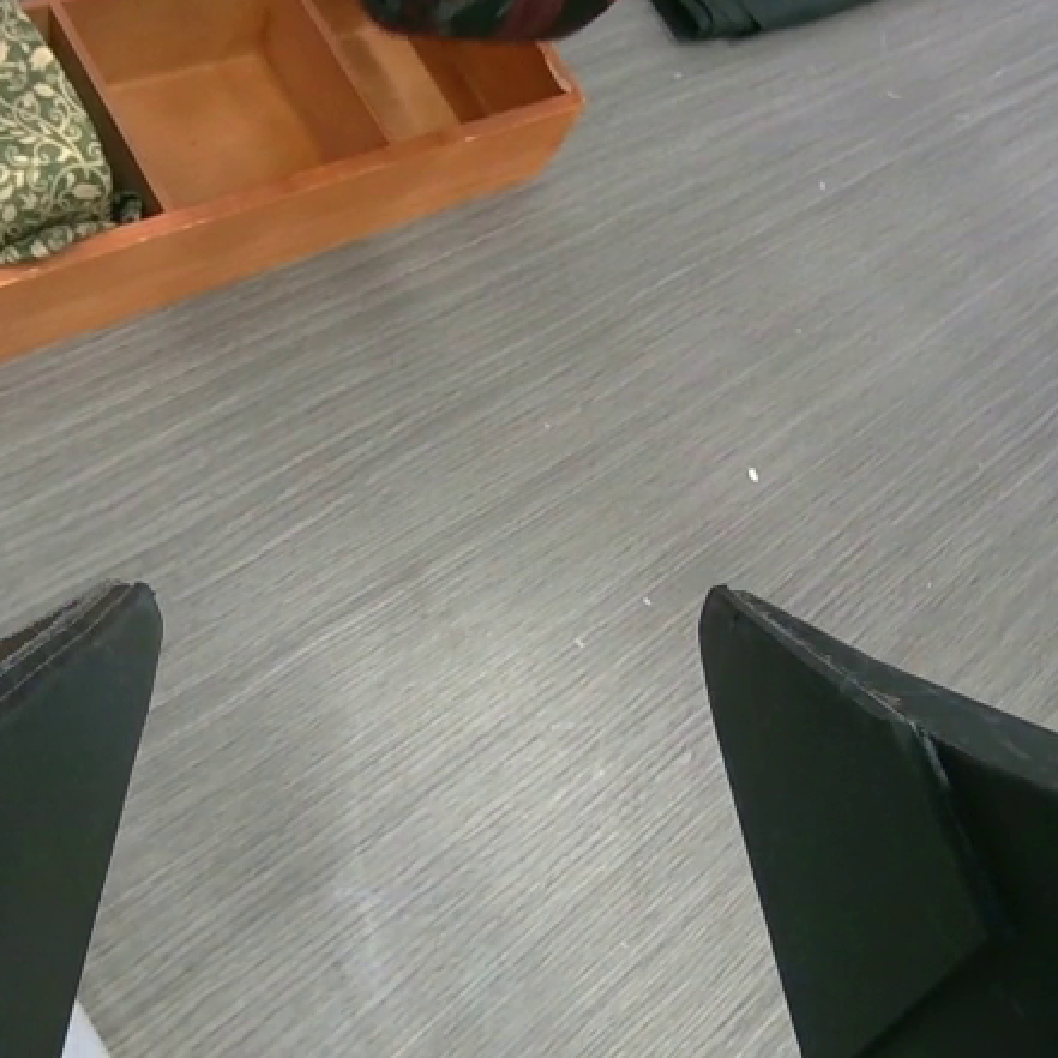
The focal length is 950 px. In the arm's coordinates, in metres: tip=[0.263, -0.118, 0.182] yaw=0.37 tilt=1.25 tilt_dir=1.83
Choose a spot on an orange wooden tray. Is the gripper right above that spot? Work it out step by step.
Orange wooden tray: at (279, 128)
Going straight down, the gripper lands at: (264, 722)
Error right in the picture ~ -0.011 m
Error up in the picture ~ 0.224 m
Picture right, in the arm's axes = (cos(yaw), sin(yaw)) = (cos(0.37), sin(0.37)) = (0.932, 0.362)
Picture up, in the arm's axes = (-sin(yaw), cos(yaw)) = (-0.362, 0.932)
Move = error right * picture right + error up * picture up = -0.011 * (0.932, 0.362) + 0.224 * (-0.362, 0.932) = (-0.091, 0.205) m
Target = tip + move = (0.263, -0.118) + (-0.091, 0.205) = (0.172, 0.087) m
Distance to move = sqrt((-0.091)**2 + 0.205**2) = 0.224 m
Lined up (within 0.02 m)? 0.224 >= 0.02, so no
